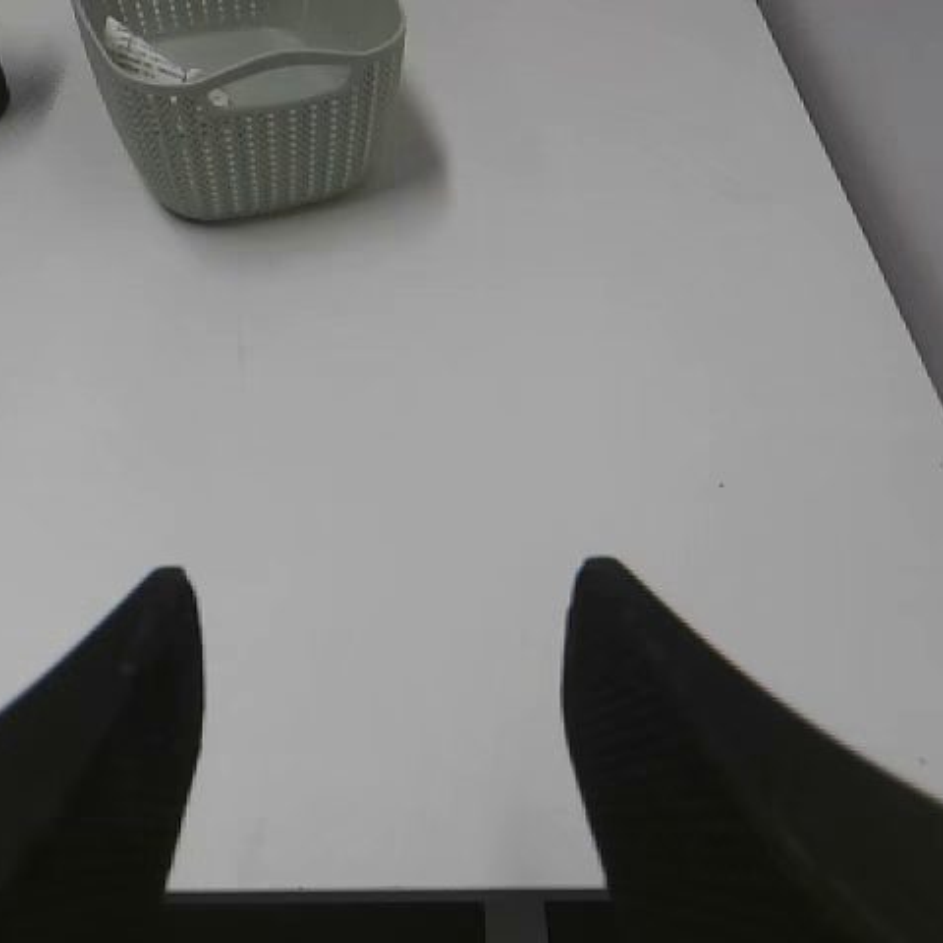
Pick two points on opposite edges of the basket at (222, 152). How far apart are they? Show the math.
True size ≈ 13.4 cm
Opposite edges: (109, 110), (389, 110)
Apparent size = 389 - 109 = 280 px
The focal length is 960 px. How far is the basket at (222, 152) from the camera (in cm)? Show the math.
Depth = focal length × true size / apparent size = 960 × 13.4 / 280 = 45.9 cm
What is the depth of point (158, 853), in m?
0.101
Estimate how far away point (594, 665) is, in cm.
10.8
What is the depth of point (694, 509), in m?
0.398
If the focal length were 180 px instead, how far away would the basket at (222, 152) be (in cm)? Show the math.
Depth = focal length × true size / apparent size = 180 × 13.4 / 280 = 8.6 cm
